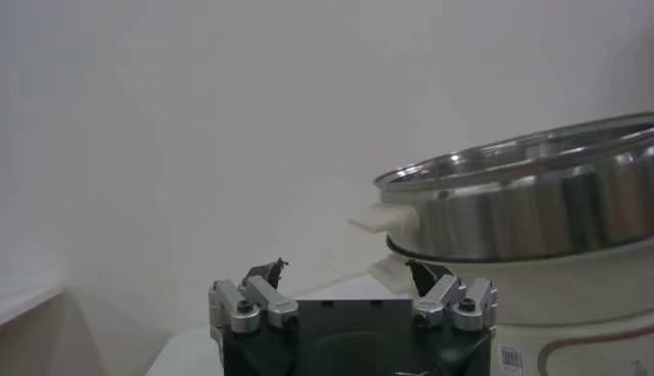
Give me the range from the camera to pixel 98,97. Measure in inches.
Pixel 98,97 sits about 22.9 in away.

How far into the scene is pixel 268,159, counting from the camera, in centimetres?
Around 65.2 cm.

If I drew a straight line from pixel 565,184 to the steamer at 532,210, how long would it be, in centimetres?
~2.7 cm

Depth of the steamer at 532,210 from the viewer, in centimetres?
It's 23.2 cm away.

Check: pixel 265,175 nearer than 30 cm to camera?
no

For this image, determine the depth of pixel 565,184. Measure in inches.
8.9 in, roughly.

